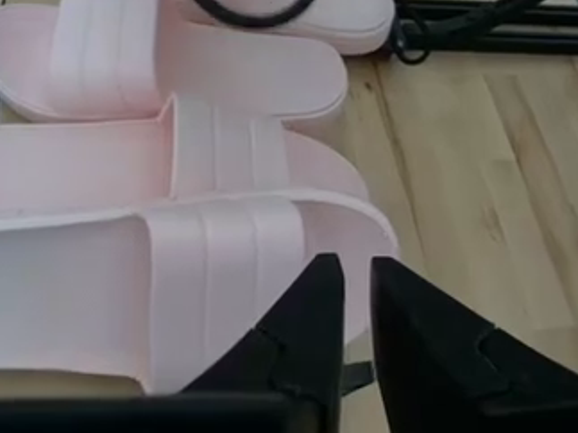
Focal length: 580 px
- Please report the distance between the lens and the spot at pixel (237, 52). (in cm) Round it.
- about 42 centimeters
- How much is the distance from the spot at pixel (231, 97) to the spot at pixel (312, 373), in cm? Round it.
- about 34 centimeters
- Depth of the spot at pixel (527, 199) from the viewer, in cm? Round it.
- about 61 centimeters
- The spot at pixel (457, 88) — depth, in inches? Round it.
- about 27 inches
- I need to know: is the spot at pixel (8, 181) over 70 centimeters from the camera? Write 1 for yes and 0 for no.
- 0
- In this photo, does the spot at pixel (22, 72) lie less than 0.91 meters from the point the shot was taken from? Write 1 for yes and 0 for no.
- 1
